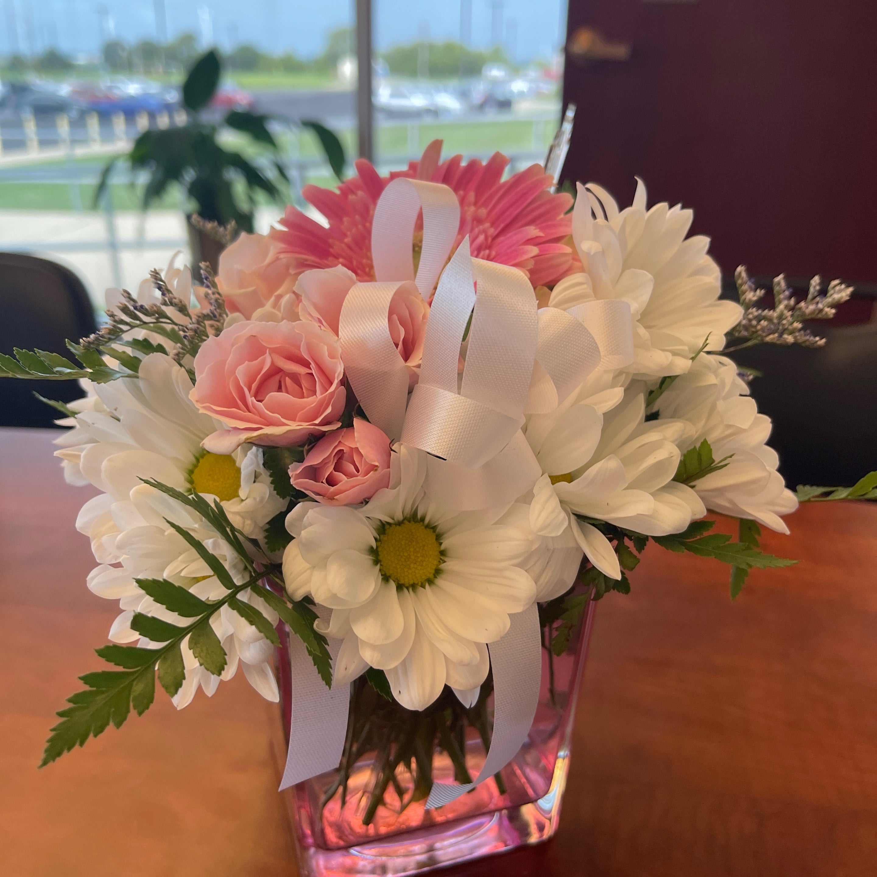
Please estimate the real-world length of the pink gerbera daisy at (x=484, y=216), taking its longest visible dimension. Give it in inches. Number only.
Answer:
4.1
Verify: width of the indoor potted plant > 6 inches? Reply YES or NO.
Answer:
YES
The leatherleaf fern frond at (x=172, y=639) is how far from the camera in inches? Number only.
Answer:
13.7
